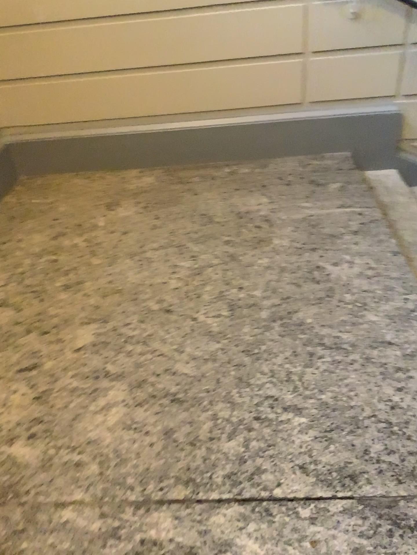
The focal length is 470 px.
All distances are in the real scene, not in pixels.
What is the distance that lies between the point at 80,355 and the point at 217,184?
5.06ft

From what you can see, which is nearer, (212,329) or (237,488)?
(237,488)

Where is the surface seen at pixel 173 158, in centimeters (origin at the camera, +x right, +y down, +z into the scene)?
(-24, -79, 325)

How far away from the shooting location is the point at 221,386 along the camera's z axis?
5.57 ft

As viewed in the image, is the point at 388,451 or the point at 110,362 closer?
the point at 388,451

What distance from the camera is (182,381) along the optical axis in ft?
5.68

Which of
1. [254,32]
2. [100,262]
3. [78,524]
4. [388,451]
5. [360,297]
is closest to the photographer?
[78,524]

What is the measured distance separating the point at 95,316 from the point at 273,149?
5.86 feet

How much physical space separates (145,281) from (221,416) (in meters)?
0.85

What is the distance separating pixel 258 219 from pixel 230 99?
0.96 metres

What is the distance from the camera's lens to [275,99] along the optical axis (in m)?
3.04

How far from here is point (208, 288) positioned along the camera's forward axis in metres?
2.15

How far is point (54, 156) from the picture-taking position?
3.26 metres

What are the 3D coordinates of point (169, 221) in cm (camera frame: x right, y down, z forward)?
(-22, -29, 268)

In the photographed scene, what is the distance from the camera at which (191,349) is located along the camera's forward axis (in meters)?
1.86

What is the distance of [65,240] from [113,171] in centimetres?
88

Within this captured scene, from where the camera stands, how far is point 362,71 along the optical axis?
2.92 meters

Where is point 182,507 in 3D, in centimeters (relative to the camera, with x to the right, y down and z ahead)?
(-7, 69, 136)

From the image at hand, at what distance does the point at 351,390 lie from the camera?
1.62 metres

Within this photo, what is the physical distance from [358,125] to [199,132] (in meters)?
1.05

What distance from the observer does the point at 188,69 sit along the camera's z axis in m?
2.94

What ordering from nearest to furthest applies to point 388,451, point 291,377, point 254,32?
point 388,451 < point 291,377 < point 254,32
